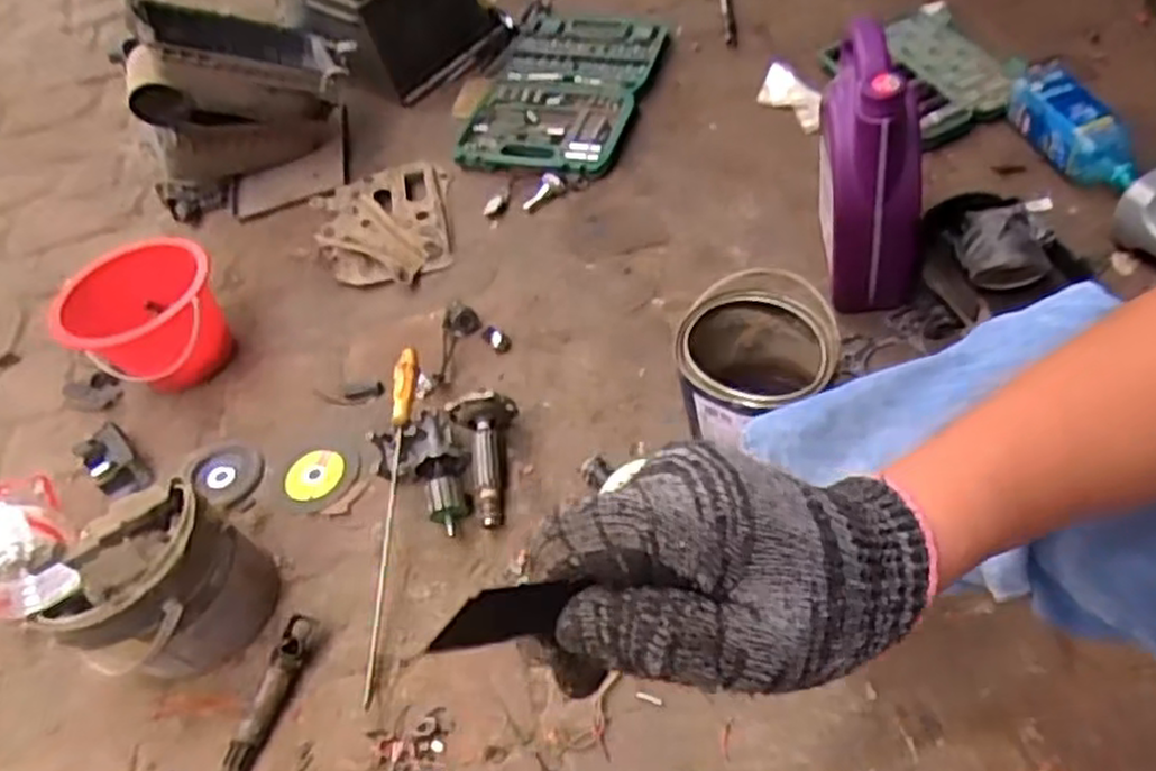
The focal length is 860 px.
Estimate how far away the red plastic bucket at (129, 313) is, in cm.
102.6
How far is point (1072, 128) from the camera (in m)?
1.114
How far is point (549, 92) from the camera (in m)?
1.294
